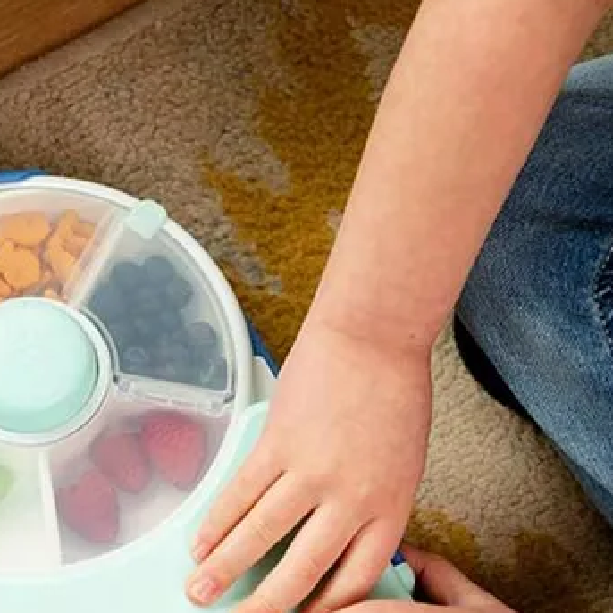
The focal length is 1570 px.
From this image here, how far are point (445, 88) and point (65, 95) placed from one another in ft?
0.99

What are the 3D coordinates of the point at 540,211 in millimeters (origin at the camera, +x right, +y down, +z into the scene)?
(105, -42, 730)

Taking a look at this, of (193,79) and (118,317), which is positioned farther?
(193,79)

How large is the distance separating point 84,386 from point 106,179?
181 mm

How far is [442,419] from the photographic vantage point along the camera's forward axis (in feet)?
2.70

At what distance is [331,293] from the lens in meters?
0.64

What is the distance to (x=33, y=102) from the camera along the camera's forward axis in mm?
840

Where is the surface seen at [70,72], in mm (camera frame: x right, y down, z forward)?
(-127, -125, 848)

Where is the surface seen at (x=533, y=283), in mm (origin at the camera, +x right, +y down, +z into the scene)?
(101, -10, 722)

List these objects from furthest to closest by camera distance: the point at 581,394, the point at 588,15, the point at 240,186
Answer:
the point at 240,186
the point at 581,394
the point at 588,15

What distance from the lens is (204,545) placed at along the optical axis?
653 mm

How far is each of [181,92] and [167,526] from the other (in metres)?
0.28

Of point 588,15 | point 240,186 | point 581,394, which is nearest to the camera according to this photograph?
point 588,15

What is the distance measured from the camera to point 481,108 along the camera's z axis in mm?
605

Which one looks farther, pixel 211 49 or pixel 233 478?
pixel 211 49

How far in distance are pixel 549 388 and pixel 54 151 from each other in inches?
11.4

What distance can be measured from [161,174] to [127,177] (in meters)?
0.02

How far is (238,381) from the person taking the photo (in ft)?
2.35

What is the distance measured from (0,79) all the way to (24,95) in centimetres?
2

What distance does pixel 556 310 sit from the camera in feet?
2.35

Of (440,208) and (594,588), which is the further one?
(594,588)

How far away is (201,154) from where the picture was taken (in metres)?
0.85

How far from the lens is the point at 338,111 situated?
0.87m
